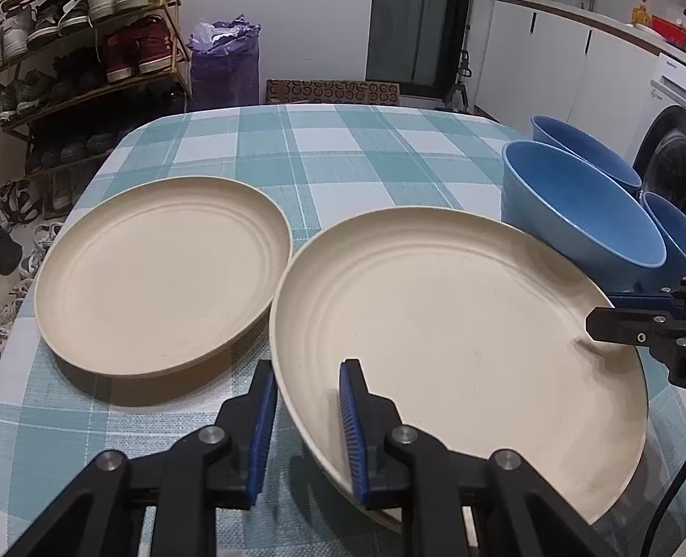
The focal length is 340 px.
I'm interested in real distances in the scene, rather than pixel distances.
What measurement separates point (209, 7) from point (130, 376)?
116.2cm

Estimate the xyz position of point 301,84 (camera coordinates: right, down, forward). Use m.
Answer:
(-0.131, -0.673, 1.039)

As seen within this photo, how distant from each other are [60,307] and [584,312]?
352 millimetres

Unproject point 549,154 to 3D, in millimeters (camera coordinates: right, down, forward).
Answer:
(203, -119, 272)

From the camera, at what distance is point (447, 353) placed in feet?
0.54

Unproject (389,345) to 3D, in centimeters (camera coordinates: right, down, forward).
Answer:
(2.3, 3.2, 16.2)

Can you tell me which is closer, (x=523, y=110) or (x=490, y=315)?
(x=490, y=315)

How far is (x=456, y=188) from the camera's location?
35.5cm

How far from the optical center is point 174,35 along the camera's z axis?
0.72 meters

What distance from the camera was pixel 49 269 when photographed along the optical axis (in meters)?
0.19

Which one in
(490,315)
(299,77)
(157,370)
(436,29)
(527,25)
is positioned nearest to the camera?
(157,370)

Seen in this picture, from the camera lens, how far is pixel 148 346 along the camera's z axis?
18.3 centimetres

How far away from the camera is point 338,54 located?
1.02 meters

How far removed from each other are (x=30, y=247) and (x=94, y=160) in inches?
15.25

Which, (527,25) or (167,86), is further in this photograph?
(527,25)

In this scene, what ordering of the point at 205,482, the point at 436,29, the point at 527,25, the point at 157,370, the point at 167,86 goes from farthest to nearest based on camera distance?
the point at 436,29 → the point at 527,25 → the point at 167,86 → the point at 157,370 → the point at 205,482

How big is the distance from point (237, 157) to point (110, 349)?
26.2 centimetres

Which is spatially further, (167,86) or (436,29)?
(436,29)

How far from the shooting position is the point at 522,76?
4.574ft

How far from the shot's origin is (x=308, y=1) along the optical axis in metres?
0.85

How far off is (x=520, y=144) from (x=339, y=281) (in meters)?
0.21

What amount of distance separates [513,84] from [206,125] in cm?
177.2

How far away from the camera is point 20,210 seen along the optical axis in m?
0.84
